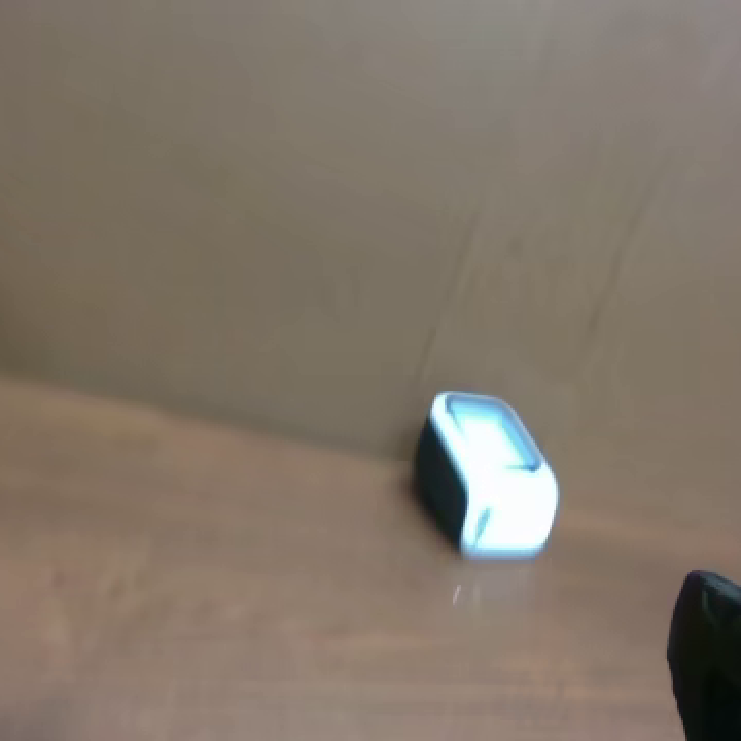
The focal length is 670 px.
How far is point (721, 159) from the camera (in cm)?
58.1
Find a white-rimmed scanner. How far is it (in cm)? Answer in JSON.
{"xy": [484, 482], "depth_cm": 52.8}
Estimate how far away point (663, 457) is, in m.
0.689
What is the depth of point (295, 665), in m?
0.380
